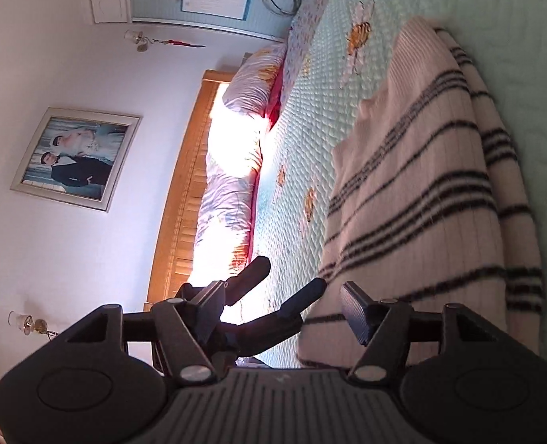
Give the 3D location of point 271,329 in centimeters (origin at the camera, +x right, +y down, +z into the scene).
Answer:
(-0.3, 10.9, 28.9)

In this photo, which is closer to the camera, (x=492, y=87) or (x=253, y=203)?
(x=492, y=87)

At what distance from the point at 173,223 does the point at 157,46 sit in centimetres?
173.0

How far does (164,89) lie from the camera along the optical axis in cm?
203.2

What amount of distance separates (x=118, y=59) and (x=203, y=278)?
6.950 ft

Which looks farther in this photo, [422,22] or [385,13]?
[385,13]

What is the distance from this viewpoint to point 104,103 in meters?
1.893

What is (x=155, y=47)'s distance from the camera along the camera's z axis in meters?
2.160

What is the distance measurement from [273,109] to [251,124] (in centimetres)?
15.5

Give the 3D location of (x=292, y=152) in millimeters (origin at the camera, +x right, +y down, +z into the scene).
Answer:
(56, -206, 869)

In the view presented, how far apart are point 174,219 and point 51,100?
1612 millimetres

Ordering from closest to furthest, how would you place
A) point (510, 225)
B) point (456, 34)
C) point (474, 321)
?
point (474, 321)
point (510, 225)
point (456, 34)

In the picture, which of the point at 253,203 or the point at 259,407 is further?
the point at 253,203

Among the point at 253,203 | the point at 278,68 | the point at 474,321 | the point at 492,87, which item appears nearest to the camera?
the point at 474,321

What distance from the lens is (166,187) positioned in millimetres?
1795

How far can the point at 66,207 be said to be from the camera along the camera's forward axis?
5.243ft

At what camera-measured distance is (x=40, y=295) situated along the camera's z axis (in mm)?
1377

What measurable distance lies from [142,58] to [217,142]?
58.42 inches

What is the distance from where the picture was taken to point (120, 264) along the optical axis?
1.582m

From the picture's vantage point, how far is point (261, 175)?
128.9cm

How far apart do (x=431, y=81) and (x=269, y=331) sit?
26.5cm

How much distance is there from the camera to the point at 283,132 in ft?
3.601

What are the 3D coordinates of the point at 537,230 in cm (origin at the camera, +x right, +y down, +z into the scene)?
(13.9, 0.6, 11.1)
